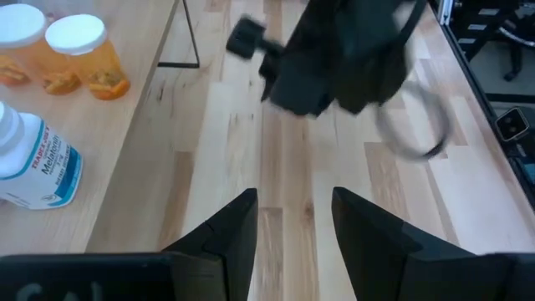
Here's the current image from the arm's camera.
Figure out if the end effector must move up or down in its own image frame to point at the orange bottle at 77,33.
1) down
2) up
Answer: 2)
State whether the white bottle at 39,159 appears left or right of the gripper.
1) left
2) right
Answer: 1)
Which way is the orange bottle at 77,33, left or right of the gripper jaws?
1) left
2) right
Answer: 1)
